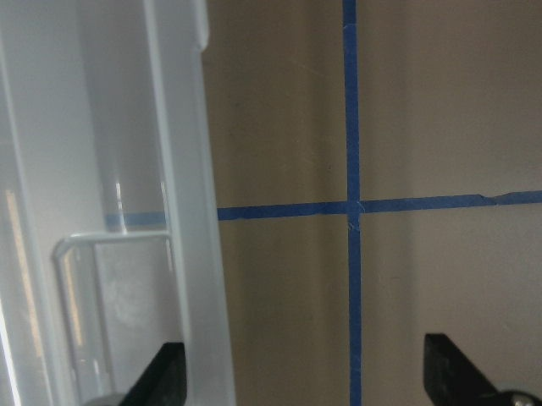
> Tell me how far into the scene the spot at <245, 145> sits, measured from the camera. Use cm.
30
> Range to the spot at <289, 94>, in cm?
30
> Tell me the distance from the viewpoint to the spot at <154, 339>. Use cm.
31
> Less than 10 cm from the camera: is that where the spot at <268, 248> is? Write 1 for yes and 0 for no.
0
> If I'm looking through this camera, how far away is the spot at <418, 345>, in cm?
33
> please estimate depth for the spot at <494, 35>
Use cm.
30
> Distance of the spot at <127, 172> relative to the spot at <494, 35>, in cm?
30
